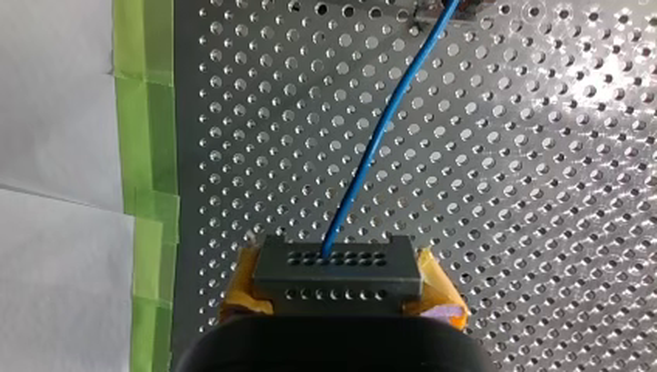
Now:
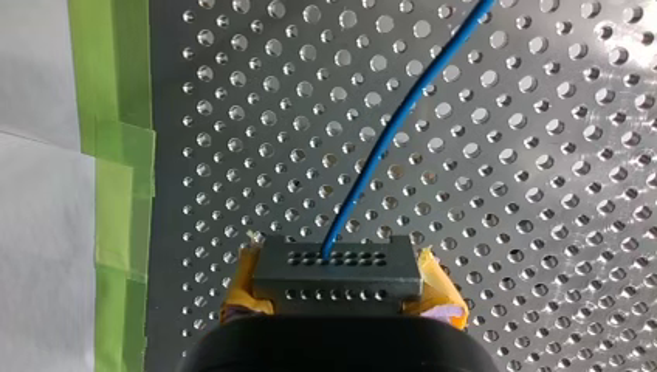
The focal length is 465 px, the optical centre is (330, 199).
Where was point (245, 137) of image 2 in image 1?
[244, 197]
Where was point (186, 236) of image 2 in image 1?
[202, 271]
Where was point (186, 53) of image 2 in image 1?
[201, 142]
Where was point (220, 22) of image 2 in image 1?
[225, 121]
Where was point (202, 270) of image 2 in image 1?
[214, 297]
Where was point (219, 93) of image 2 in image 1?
[225, 168]
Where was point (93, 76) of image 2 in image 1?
[134, 159]
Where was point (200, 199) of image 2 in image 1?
[212, 243]
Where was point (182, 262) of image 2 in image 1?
[198, 291]
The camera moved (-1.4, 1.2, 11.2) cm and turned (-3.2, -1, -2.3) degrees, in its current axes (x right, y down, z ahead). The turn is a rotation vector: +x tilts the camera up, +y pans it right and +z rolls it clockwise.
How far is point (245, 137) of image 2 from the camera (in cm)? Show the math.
In image 1: (244, 197)
Lens distortion: small
Corrected for the turn = (244, 197) rotated by (3.2, 1, 2.3) degrees = (253, 168)
Shift in y = 168 - 137 = 31 px
Pixels from centre = 168 - 199 = -31 px
Depth = (focal length * move down - pixels from centre * move ahead) / shift = (465 * 1.2 - (-31) * 11.2) / 31 = (558 - (-347.2)) / 31 = 905.2 / 31 = 29.2 cm
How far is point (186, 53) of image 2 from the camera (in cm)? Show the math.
In image 1: (201, 142)
Lens distortion: small
Corrected for the turn = (201, 142) rotated by (3.2, 1, 2.3) degrees = (212, 111)
Shift in y = 111 - 53 = 58 px
Pixels from centre = 111 - 199 = -88 px
Depth = (focal length * move down - pixels from centre * move ahead) / shift = (465 * 1.2 - (-88) * 11.2) / 58 = (558 - (-985.6)) / 58 = 1543.6 / 58 = 26.6 cm
